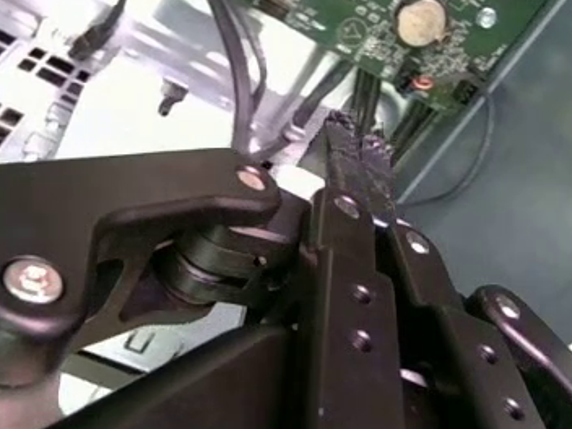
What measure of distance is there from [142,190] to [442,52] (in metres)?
0.207

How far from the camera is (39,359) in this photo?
7.0cm

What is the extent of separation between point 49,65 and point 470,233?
18.5 centimetres

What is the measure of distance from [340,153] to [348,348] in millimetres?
79

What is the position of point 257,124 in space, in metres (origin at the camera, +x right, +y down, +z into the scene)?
(-0.013, -0.043, 0.306)

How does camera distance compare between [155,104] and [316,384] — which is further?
[155,104]

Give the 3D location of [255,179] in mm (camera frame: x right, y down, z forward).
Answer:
(-5, -6, 115)

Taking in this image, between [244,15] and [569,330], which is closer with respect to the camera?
[569,330]

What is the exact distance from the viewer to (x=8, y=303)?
0.067 meters

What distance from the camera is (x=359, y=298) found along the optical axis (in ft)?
0.309

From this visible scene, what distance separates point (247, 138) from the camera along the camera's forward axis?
0.215 meters

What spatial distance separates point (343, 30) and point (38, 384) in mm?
223

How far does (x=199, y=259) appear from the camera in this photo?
0.108m

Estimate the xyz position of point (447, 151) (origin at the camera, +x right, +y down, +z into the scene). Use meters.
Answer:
(0.072, -0.028, 0.285)

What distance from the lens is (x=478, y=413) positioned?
0.266ft

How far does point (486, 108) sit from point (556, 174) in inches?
2.41

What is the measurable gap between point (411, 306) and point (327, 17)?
185mm

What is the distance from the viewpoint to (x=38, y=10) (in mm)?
276

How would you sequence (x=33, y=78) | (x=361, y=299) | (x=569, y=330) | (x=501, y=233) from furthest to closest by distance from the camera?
(x=33, y=78) > (x=501, y=233) > (x=569, y=330) > (x=361, y=299)

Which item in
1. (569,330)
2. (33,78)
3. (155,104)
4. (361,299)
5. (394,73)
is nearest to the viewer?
(361,299)

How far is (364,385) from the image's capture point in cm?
7.5

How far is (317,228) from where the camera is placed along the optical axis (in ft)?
0.365

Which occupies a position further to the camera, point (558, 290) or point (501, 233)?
point (501, 233)
